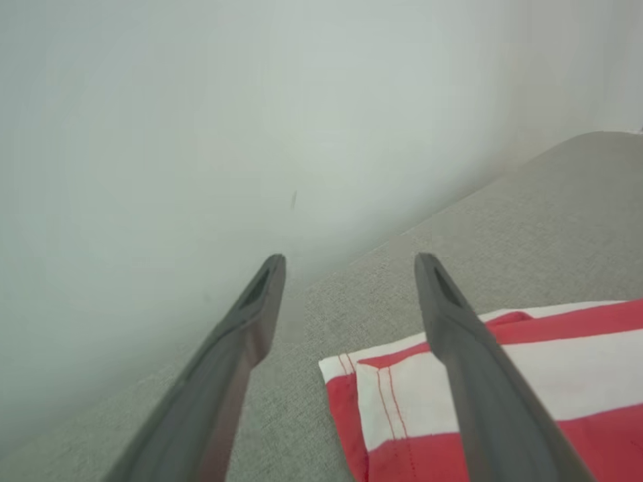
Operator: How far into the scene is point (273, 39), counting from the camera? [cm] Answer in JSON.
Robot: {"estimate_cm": 28.8}
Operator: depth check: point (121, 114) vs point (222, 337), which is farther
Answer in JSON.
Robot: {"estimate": "point (121, 114)"}
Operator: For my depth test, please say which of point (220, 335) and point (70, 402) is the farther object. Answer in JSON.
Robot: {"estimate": "point (70, 402)"}
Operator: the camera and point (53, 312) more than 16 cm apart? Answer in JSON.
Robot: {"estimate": true}
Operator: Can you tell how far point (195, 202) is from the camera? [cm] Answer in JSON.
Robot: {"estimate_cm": 31.6}
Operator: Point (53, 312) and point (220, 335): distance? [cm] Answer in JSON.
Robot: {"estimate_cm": 30.0}
